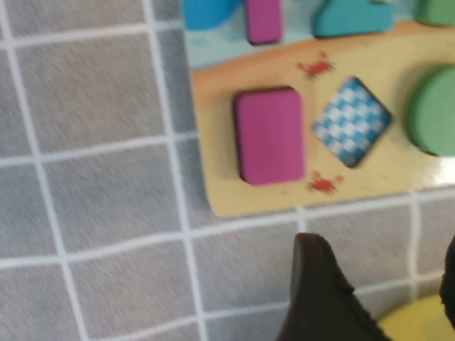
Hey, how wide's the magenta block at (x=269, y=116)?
23mm.

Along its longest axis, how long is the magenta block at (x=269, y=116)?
34mm.

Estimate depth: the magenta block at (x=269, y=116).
152mm.

